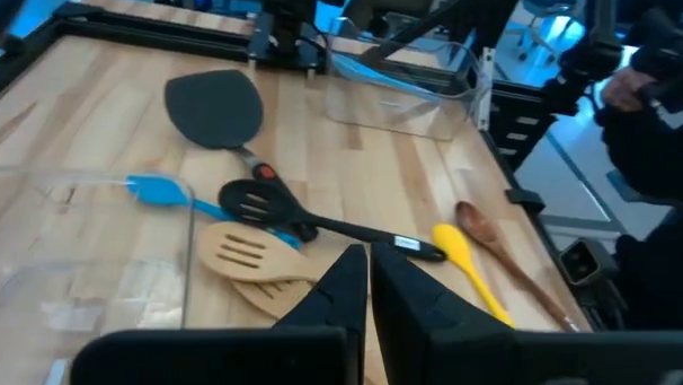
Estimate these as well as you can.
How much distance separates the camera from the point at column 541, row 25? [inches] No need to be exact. 139 in
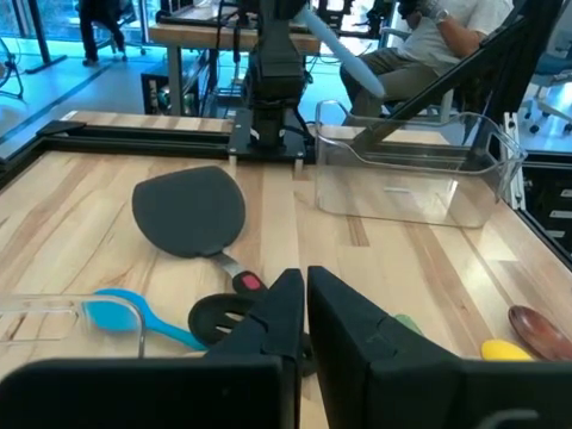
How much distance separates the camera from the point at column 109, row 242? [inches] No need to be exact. 17 in
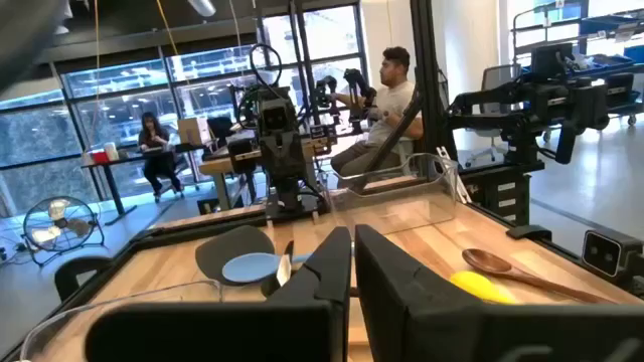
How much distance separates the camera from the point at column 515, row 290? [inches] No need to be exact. 16 in
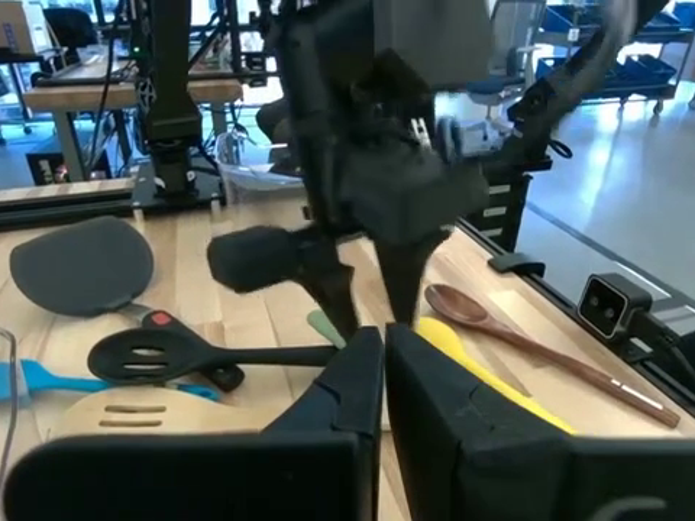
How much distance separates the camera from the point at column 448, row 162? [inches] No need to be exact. 9 in
